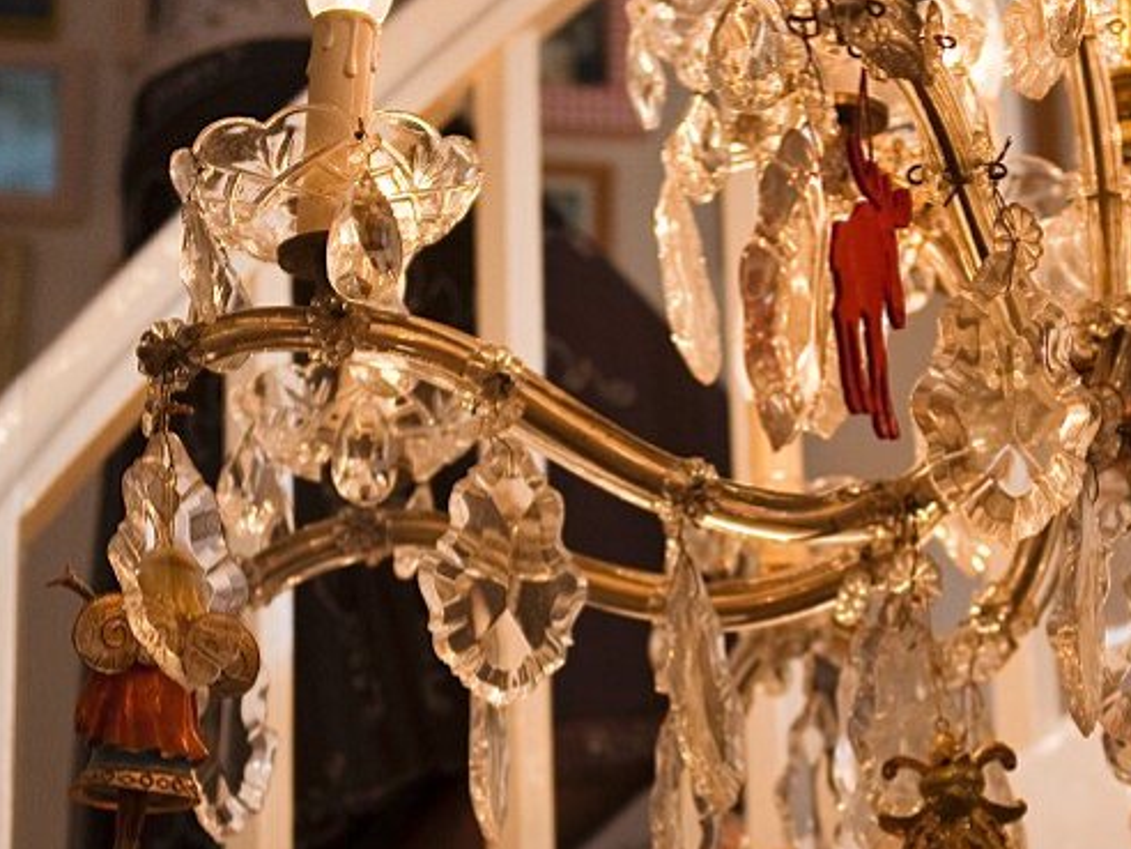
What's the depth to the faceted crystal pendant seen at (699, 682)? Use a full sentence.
Looking through the camera, the faceted crystal pendant seen at (699, 682) is about 4.7 ft away.
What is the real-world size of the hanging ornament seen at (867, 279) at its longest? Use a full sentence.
In real life, the hanging ornament seen at (867, 279) is about 0.4 ft long.
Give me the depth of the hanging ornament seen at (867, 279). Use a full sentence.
The hanging ornament seen at (867, 279) has a depth from the camera of 4.6 ft.
